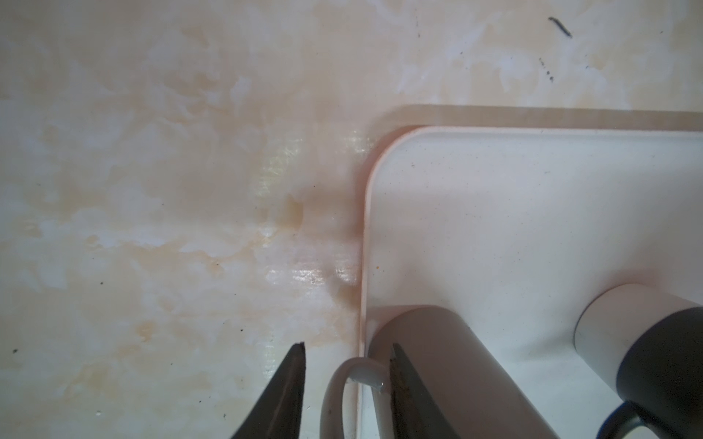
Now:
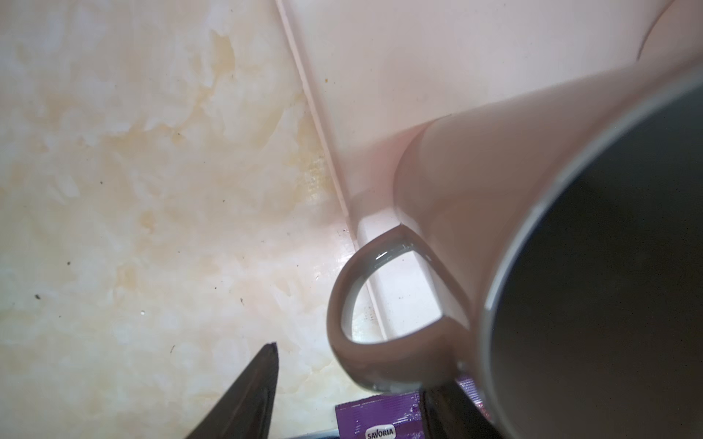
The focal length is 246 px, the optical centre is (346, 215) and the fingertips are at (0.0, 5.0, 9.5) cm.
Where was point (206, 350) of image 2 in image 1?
out of view
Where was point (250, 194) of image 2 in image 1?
[271, 330]
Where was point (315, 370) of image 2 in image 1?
out of view
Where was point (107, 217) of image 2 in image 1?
[94, 317]
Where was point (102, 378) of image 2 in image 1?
out of view
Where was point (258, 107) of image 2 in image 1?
[307, 266]
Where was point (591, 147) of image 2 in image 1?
out of view
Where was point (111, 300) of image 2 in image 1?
[60, 395]
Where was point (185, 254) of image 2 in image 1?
[177, 367]
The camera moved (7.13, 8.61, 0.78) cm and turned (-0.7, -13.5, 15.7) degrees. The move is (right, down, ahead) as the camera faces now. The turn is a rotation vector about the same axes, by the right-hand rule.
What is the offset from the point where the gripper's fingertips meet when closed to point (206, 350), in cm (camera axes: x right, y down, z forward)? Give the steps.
Same point in image 1: out of view, so can't triangulate
Depth ≈ 19.3 cm
Right of the camera ≈ -11.0 cm
Down from the camera ≈ 10.0 cm
Offset = (right, down, depth) - fingertips = (-11.0, 10.0, 19.3) - (0.0, 5.0, 9.5) = (-11.0, 5.0, 9.8) cm
If I closed now, would that point be between the fingertips? no
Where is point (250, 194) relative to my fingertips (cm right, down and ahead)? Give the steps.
Same point in image 1: (271, 330)
Lens distortion: small
Corrected for the turn = (271, 330) rotated by (0.7, 13.5, -15.7) degrees = (363, 331)
Disparity in y = 331 - 194 = 137 px
Pixels from centre = 331 - 215 = 116 px
Depth = (focal length · move down - pixels from centre · move ahead) / disparity = (246 · 8.61 - 116 · 0.78) / 137 = (2118.06 - 90.48) / 137 = 2027.58 / 137 = 14.8 cm
Right of the camera = (x - centre x) · depth / focal length = (250 - 346) · 14.8 / 246 = -5.8 cm
Down from the camera = (y - centre y) · depth / focal length = (194 - 215) · 14.8 / 246 = -1.3 cm
Offset = (right, down, depth) - fingertips = (-5.8, -1.3, 14.8) - (0.0, 5.0, 9.5) = (-5.8, -6.3, 5.3) cm
If I closed now, would that point be between the fingertips? no
